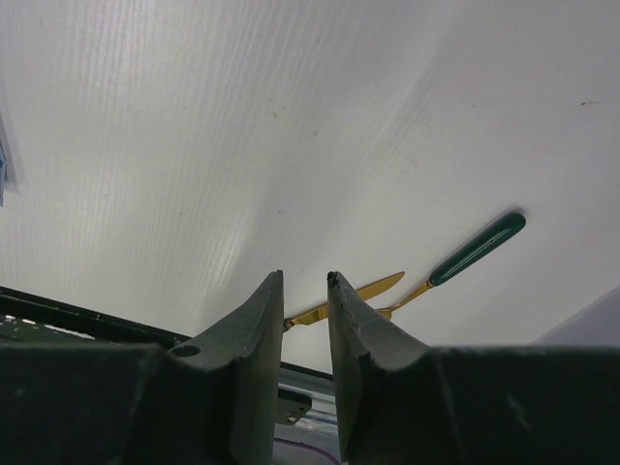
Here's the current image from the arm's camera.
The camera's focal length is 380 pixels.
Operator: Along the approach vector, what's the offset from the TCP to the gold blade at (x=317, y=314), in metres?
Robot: 0.075 metres.
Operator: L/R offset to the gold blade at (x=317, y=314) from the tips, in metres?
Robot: Right by 0.009 metres.
